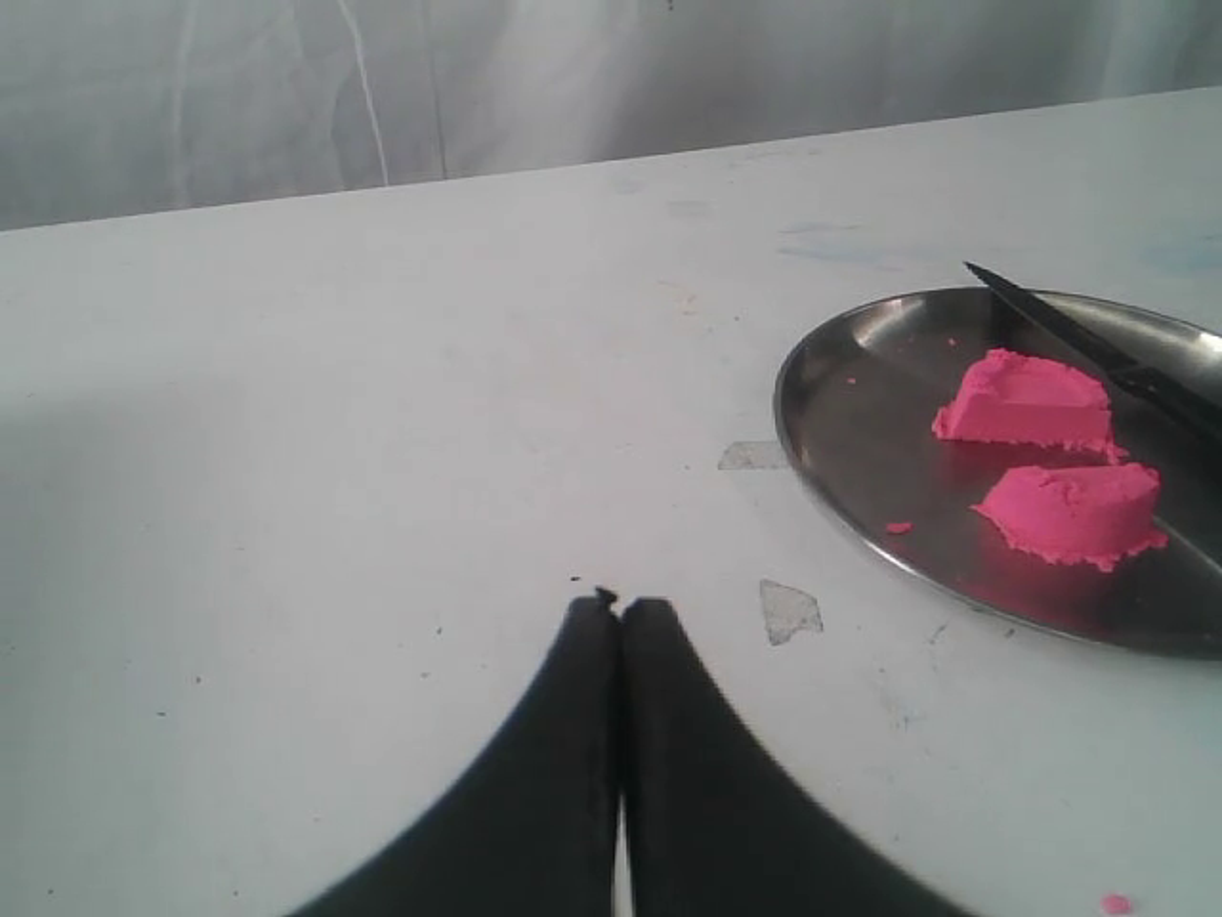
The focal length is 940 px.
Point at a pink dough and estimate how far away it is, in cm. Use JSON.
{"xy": [1058, 514], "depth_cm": 36.1}
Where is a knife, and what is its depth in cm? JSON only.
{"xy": [1148, 383], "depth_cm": 44.1}
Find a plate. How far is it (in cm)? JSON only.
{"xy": [863, 386], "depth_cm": 45.7}
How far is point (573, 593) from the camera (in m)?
0.343
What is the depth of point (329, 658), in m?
0.317
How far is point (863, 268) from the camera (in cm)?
57.9
